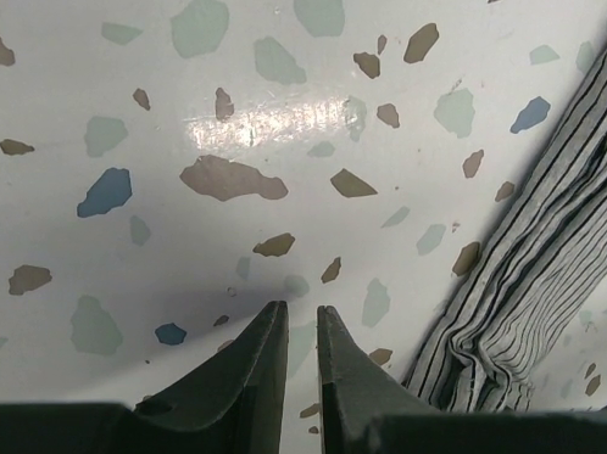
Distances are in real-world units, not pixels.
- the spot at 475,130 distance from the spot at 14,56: 5.4 inches.
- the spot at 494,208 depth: 7.3 inches.
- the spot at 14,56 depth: 4.0 inches.
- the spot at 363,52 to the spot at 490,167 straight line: 2.8 inches.
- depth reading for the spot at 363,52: 5.3 inches.
